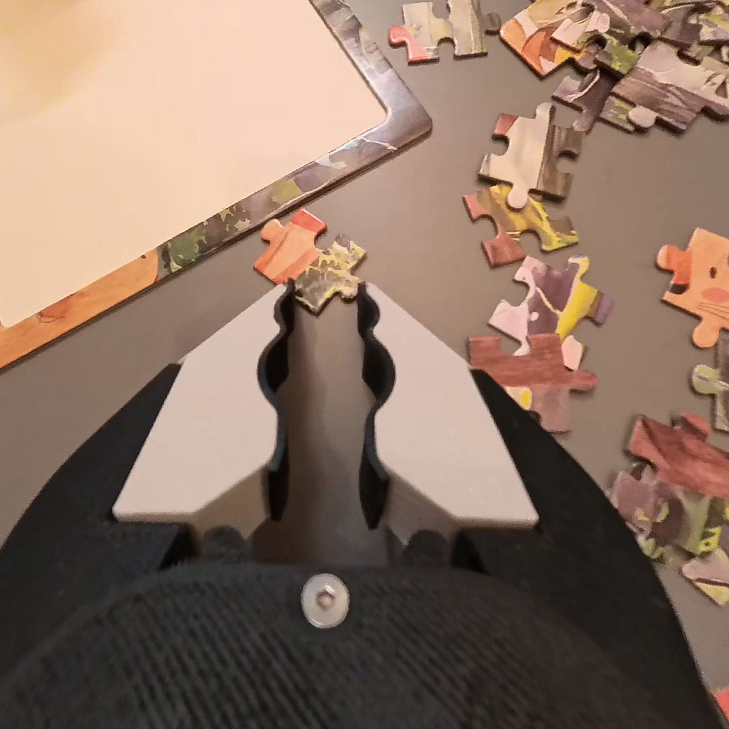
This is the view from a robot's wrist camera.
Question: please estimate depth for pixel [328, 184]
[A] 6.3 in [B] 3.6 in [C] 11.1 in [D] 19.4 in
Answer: A

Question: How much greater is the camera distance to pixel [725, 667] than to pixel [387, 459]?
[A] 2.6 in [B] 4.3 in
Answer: A

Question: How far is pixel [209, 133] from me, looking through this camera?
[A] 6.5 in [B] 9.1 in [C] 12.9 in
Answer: A

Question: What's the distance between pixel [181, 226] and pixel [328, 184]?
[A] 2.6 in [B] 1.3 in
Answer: A

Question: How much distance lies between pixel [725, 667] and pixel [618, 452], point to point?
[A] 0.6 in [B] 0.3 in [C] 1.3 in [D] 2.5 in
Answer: D

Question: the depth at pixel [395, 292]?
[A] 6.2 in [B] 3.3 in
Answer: A

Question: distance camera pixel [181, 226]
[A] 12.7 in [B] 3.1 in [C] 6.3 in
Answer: C

